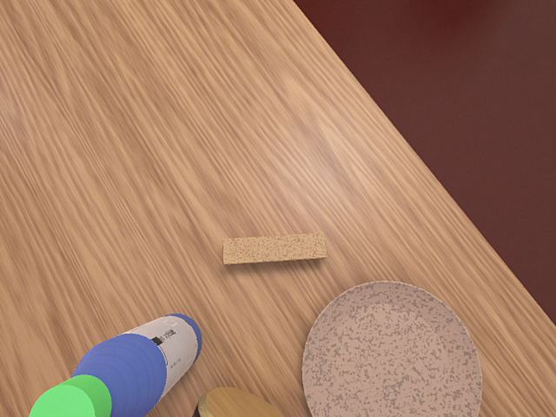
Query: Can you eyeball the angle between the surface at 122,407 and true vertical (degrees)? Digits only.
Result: 24
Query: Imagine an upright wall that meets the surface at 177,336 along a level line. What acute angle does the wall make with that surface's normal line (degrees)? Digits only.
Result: 90
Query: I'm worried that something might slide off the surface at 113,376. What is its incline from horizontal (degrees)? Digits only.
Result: 66
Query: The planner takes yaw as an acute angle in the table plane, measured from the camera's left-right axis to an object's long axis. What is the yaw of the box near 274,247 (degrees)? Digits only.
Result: 4
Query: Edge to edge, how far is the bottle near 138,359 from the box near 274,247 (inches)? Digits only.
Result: 2
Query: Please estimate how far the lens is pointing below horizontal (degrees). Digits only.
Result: 79
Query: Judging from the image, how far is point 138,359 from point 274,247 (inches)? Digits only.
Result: 5
